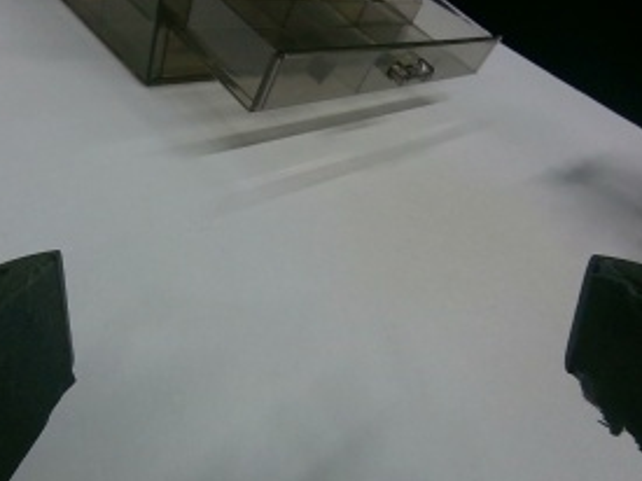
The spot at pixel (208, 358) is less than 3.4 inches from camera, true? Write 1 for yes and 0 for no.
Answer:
0
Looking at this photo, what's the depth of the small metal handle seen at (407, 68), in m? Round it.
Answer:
0.30 meters.
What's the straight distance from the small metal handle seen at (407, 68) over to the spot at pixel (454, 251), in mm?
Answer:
111 millimeters.
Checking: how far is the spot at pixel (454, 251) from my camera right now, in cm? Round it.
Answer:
27 centimeters.
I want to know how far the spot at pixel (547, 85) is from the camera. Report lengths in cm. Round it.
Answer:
55 centimeters.
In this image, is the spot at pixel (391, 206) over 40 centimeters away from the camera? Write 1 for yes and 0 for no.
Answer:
0
